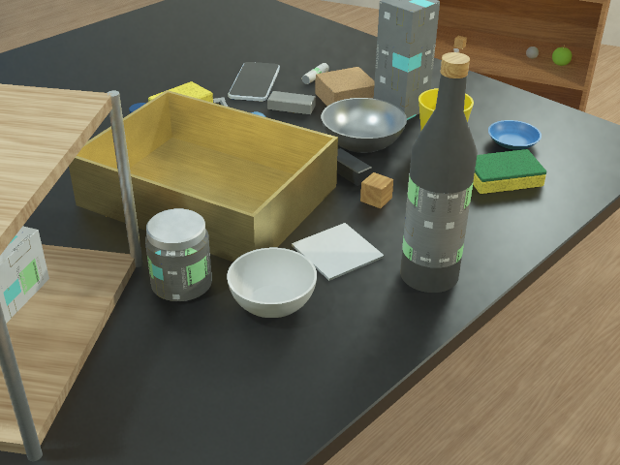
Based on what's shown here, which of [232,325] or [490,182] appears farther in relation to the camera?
[490,182]

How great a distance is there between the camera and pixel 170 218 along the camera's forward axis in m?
1.003

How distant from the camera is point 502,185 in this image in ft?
4.017

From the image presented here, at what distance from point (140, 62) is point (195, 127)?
350 millimetres

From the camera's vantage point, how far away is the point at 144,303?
40.17 inches

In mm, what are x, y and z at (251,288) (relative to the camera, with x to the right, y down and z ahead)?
(-73, 70, 1033)

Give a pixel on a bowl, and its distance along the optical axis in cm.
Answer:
[514,134], 136.7 cm

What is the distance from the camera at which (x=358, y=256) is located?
3.595 ft

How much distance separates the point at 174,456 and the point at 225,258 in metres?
0.325

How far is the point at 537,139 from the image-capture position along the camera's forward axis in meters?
1.334

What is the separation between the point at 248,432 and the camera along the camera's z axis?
0.858m

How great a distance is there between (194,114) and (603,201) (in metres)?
0.635

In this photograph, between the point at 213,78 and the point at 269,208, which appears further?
the point at 213,78

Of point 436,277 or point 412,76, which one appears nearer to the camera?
point 436,277

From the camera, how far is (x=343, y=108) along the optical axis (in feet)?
4.489

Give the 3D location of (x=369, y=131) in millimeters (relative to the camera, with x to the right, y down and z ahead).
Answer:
(99, -168, 1368)

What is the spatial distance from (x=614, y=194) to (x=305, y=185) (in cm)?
47.0

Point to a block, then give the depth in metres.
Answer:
(377,190), 1.178 metres

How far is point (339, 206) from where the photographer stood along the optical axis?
1.196 meters
